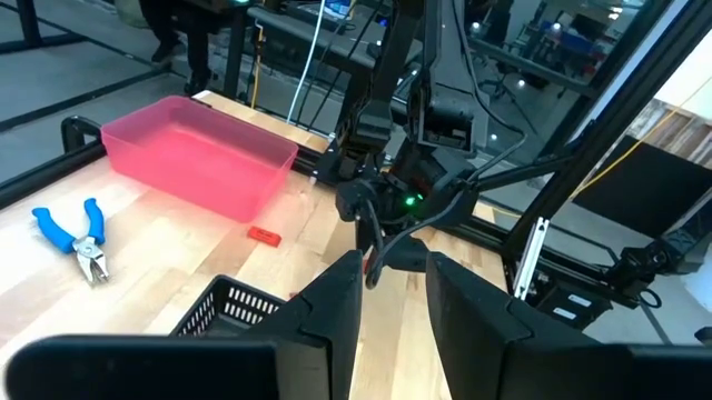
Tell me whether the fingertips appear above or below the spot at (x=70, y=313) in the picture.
Above.
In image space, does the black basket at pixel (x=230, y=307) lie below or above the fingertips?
Below.
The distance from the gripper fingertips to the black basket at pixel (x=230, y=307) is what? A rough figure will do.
37 cm.
